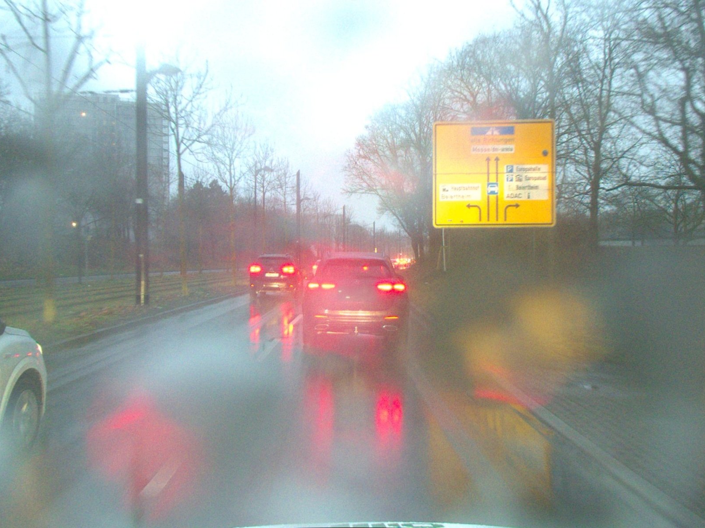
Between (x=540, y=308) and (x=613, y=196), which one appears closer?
(x=540, y=308)

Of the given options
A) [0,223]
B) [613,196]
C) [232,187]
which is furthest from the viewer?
[0,223]

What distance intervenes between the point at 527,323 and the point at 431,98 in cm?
881

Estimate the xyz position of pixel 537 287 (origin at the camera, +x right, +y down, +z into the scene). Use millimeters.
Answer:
(7126, 863, 27419)

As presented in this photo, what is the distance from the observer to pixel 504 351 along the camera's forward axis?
11.2 meters

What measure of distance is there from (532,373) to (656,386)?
5.59 feet

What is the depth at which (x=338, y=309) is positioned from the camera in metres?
11.5

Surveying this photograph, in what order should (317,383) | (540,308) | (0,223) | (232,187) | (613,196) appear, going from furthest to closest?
1. (0,223)
2. (232,187)
3. (613,196)
4. (540,308)
5. (317,383)

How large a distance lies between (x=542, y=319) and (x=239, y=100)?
1420 cm

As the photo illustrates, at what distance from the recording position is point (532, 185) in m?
20.6

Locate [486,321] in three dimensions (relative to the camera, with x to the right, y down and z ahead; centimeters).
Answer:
(295, 120, 1570)

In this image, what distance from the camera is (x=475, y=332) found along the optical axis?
13229 millimetres

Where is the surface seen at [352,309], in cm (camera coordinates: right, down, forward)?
(0, 71, 1150)

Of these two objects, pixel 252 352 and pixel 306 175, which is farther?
pixel 306 175

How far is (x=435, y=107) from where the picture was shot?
20.7 m

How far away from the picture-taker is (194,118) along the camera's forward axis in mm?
25097

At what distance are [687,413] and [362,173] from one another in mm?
14870

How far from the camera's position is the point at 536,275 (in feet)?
97.8

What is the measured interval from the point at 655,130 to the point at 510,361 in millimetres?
11838

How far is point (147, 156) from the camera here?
1922cm

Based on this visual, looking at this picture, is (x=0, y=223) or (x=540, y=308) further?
(x=0, y=223)

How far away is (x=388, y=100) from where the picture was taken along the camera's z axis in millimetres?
20668

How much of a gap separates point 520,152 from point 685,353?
1127 cm
